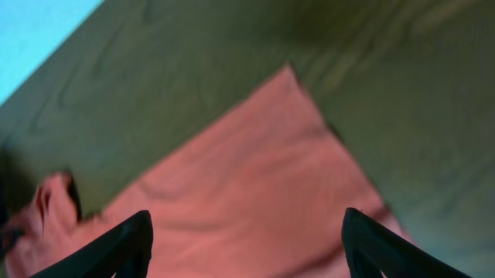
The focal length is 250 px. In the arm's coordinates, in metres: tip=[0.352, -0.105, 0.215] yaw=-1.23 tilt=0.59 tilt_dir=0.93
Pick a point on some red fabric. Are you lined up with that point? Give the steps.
Red fabric: pixel (246, 196)
Going straight down, the gripper lands at: (310, 176)
Error right in the image ≈ -0.083 m
Error up in the image ≈ -0.030 m
Image right, in the arm's axes = (cos(yaw), sin(yaw)) = (cos(-1.23), sin(-1.23)) = (0.334, -0.942)
Image up, in the arm's axes = (-sin(yaw), cos(yaw)) = (0.942, 0.334)
Move = error right × image right + error up × image up = -0.083 × (0.334, -0.942) + (-0.030) × (0.942, 0.334) = (-0.056, 0.068) m
Target = tip + move = (0.352, -0.105) + (-0.056, 0.068) = (0.296, -0.037) m
Length of the move = √((-0.056)² + 0.068²) = 0.088 m
Lined up (within 0.02 m)? 0.088 ≥ 0.02, so no
